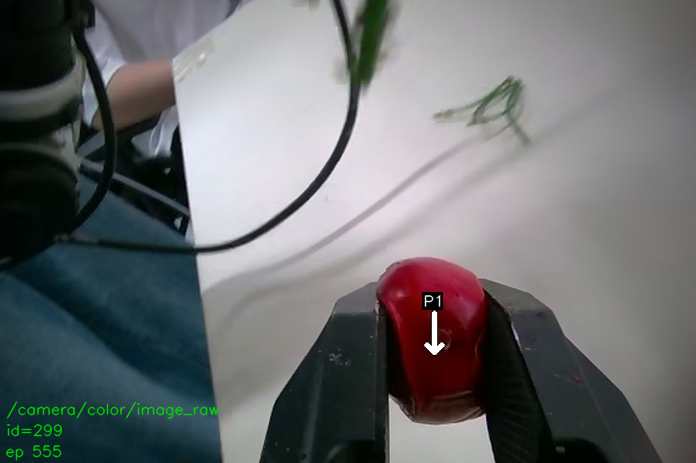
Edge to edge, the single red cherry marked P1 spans 15 mm.
